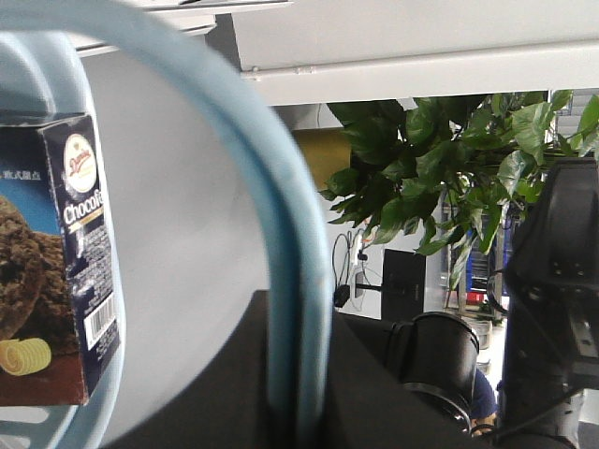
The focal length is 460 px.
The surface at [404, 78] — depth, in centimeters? About 130.5 cm from the camera.
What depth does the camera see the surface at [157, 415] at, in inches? The depth is 2.6 in.
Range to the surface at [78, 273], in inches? About 8.1 in from the camera.
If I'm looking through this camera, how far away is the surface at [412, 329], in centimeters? Maybe 38.8 cm.
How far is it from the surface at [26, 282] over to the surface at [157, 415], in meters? They're about 0.162 m apart.
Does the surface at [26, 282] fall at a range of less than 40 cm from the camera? yes
